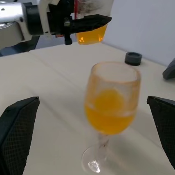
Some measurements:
Question: In this image, is the little orange drink at [89, 35] over 62 centimetres away from the camera? Answer yes or no.
Answer: No

Question: From where this photo was taken, how far away is pixel [71, 151]? No need to be exact. Say it as you would aloud.
Answer: Thirty centimetres

Question: Would you say pixel [68, 137] or pixel [22, 153] is farther from the camera?
Answer: Pixel [68, 137]

Question: How far does pixel [20, 34] lie from the point of view of this shot? No need to be exact. Say it as you would aloud.
Answer: Twenty-six centimetres

Question: Depth reading at pixel [60, 99]? No need to be exact. Say it as you would aloud.
Answer: Forty-three centimetres

Question: Out of pixel [74, 16] and pixel [49, 115], which is closer in?
Answer: Pixel [74, 16]

Question: How far off is the little orange drink at [89, 35] from pixel [22, 153]? No need to be exact. Say it as you would aloud.
Answer: Twenty-four centimetres

